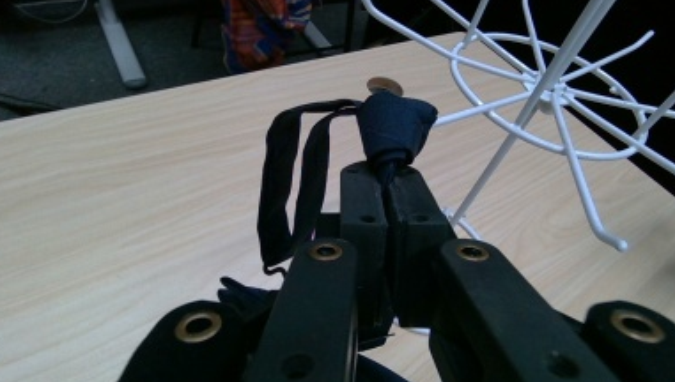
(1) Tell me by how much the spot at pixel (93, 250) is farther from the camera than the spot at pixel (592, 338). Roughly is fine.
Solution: 25 cm
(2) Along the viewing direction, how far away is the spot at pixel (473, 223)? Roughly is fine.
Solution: 39 cm
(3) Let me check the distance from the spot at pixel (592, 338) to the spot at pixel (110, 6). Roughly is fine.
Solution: 181 cm
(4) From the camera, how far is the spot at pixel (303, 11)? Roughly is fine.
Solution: 96 cm
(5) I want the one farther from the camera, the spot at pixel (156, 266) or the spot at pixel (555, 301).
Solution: The spot at pixel (555, 301)
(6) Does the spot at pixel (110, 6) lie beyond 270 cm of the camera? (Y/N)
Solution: N
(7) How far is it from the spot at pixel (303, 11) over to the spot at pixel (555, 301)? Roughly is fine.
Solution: 87 cm
